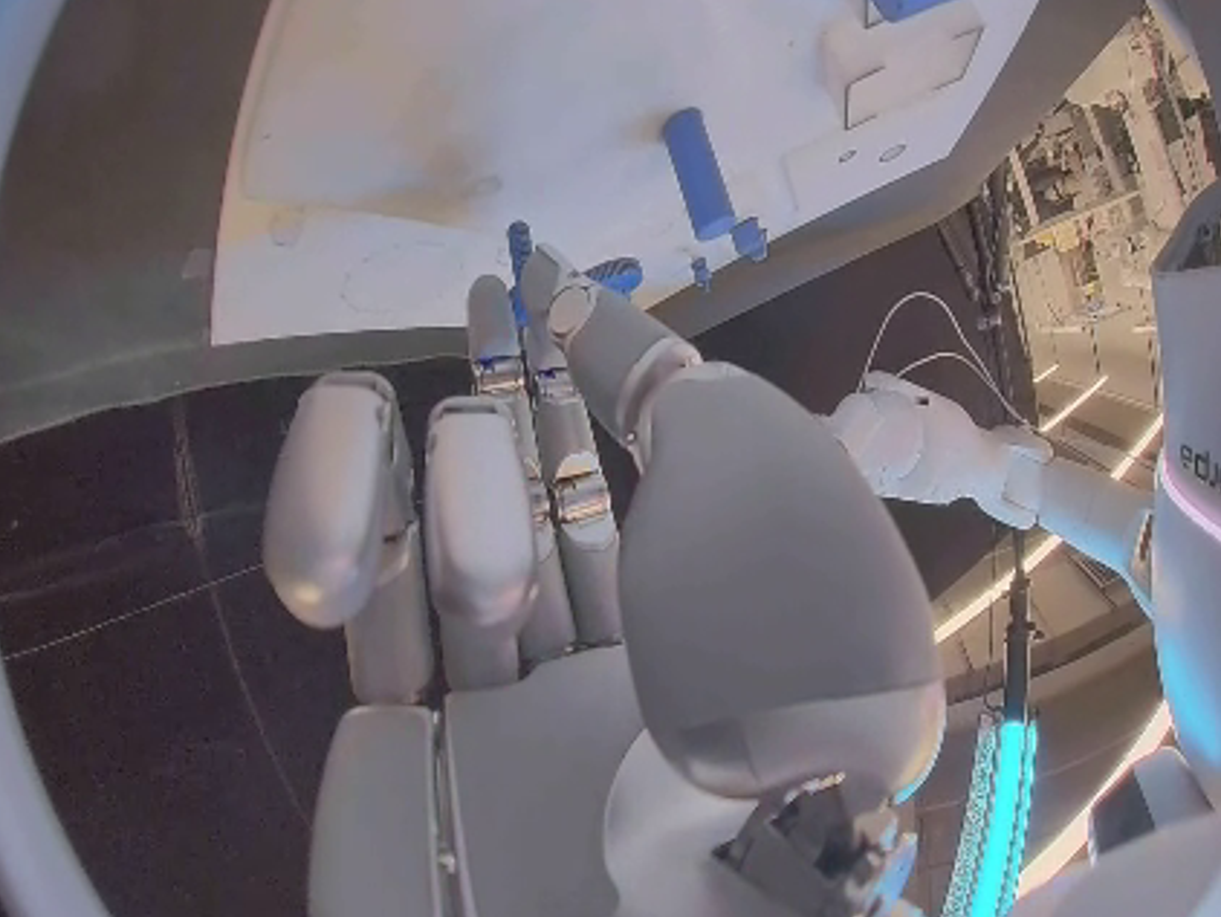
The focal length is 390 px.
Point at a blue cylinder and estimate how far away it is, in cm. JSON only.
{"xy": [687, 137], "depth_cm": 12.9}
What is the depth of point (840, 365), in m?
0.70
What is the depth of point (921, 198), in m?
0.40
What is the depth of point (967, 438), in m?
0.39
